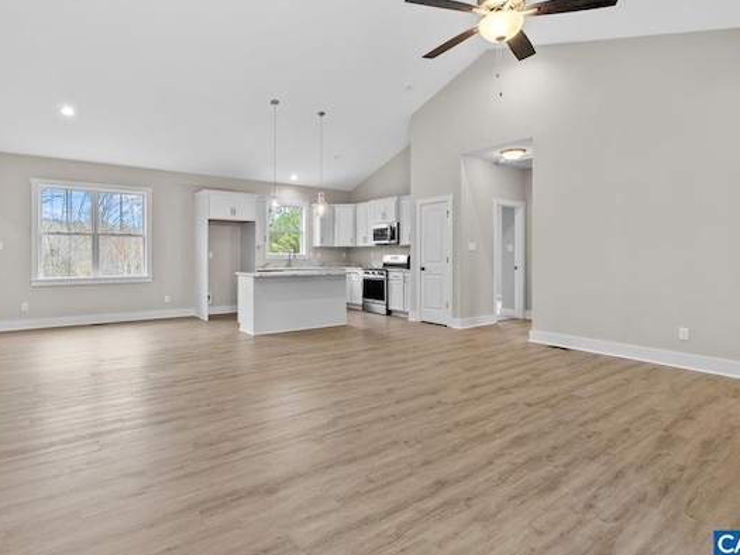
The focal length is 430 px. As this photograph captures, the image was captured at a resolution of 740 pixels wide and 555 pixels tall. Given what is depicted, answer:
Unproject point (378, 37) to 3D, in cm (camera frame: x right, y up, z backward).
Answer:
(9, 302, -532)

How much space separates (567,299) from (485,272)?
1832 millimetres

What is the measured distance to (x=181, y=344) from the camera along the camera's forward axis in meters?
5.45

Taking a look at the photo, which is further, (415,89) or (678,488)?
(415,89)

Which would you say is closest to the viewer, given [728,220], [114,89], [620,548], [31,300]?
[620,548]

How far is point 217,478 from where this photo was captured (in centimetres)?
219

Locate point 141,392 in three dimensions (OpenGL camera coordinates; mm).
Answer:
(-1945, -975, -3535)

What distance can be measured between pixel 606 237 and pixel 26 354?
22.9 ft

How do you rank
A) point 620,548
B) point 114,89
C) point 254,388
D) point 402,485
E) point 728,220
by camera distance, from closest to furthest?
point 620,548, point 402,485, point 254,388, point 728,220, point 114,89

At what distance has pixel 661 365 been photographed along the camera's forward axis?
4777 millimetres

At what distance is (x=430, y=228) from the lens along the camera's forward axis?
7262mm

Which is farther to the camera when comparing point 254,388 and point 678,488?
point 254,388

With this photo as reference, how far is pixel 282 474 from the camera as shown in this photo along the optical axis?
7.41 feet

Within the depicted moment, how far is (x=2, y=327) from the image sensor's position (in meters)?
6.21

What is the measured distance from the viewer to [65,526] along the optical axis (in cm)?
177

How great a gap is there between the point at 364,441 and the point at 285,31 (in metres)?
4.59

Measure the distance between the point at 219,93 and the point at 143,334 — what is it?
11.9 ft

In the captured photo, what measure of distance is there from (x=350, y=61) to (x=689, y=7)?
3.62m

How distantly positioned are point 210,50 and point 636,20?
4.69 m

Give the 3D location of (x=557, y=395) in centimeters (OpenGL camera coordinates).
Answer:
(155, -98, -367)

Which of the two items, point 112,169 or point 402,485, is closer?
point 402,485

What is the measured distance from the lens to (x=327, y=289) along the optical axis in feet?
22.7

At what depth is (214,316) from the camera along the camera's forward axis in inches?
318
